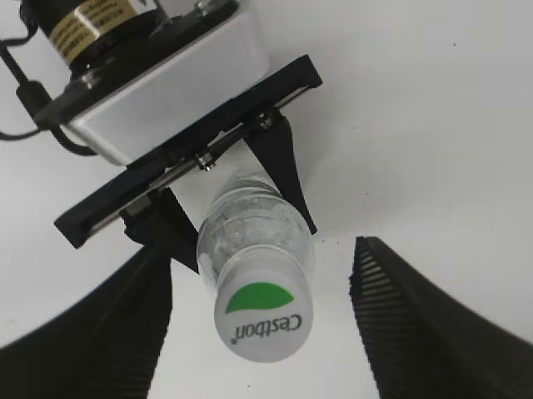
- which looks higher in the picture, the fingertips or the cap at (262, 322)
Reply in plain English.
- In the picture, the fingertips appear higher than the cap at (262, 322).
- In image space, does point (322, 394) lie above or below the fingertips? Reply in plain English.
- In the shot, point (322, 394) is below the fingertips.
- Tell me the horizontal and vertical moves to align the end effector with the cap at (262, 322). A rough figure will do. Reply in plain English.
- Lining up the fingers on the cap at (262, 322) means moving them 0 cm to the left and 2 cm down.
